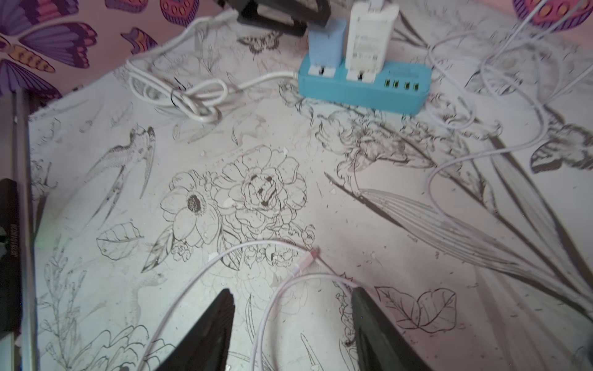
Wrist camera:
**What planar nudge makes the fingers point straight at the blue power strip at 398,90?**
Right by 4.9 in, up by 2.7 in

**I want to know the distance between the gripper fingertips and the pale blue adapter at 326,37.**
Around 10.1 in

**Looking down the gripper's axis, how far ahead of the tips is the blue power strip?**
Around 7.9 in

